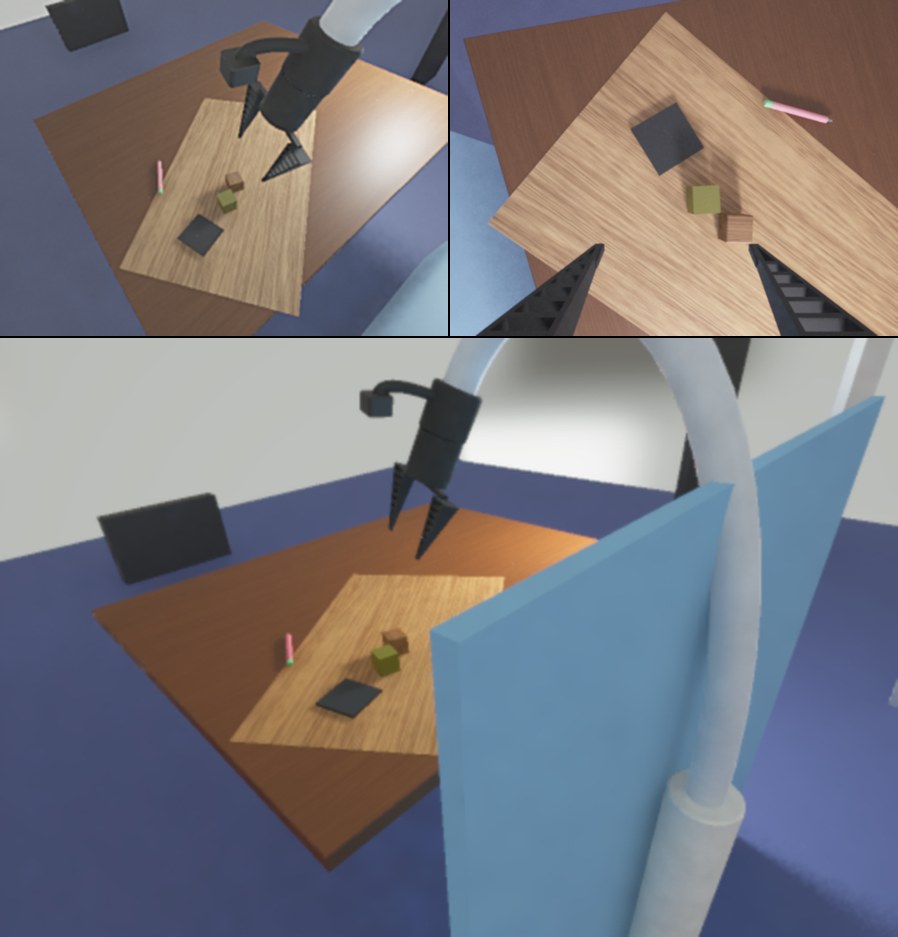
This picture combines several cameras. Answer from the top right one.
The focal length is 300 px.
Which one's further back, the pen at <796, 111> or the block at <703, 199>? the pen
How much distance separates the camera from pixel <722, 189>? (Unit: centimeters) 46.6 cm
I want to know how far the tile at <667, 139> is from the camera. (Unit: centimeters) 44.8 cm
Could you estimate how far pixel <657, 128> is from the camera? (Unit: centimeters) 44.6 cm
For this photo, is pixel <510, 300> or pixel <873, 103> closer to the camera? pixel <873, 103>
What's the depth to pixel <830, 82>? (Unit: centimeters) 51.5 cm
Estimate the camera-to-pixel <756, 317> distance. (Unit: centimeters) 46.3 cm
